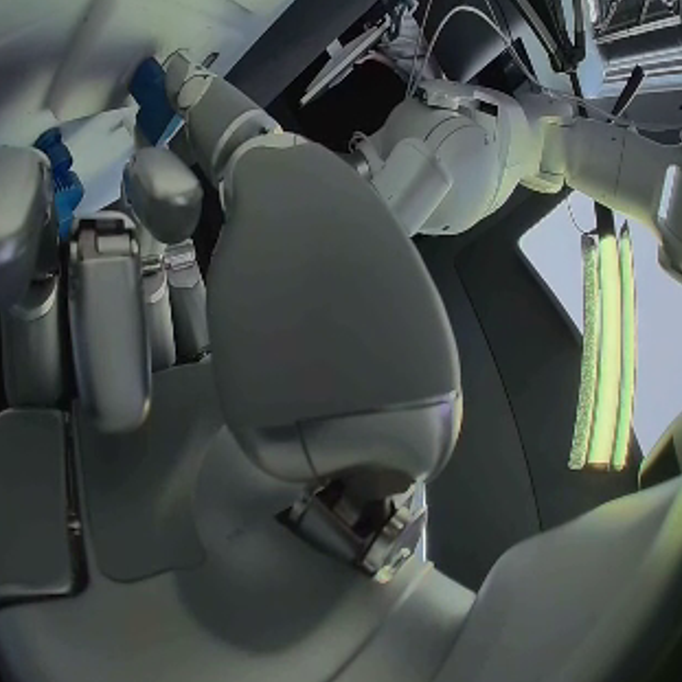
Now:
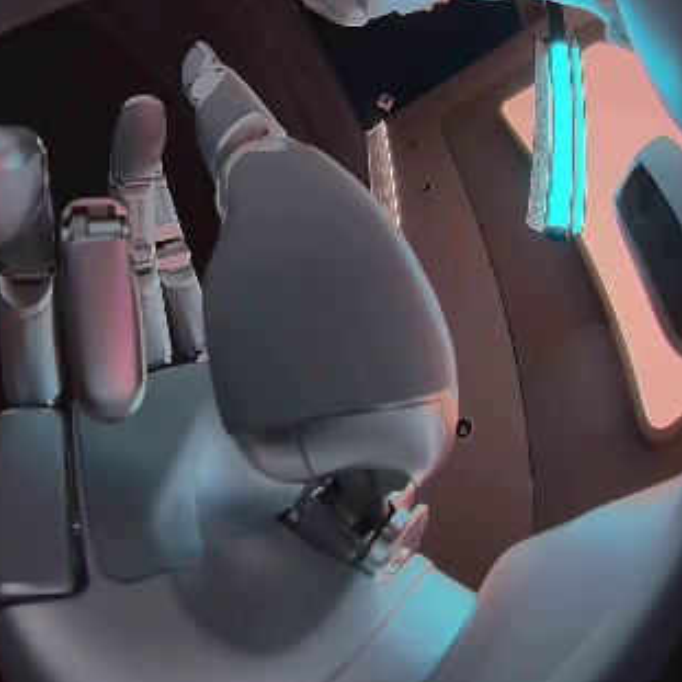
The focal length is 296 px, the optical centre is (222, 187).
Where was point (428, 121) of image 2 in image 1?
[442, 262]
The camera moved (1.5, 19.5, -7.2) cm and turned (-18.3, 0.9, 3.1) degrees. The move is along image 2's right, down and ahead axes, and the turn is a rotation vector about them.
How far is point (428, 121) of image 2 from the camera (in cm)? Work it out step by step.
Match in image 1: (442, 262)
Lens distortion: too large to triangulate
Depth ≈ 219.8 cm
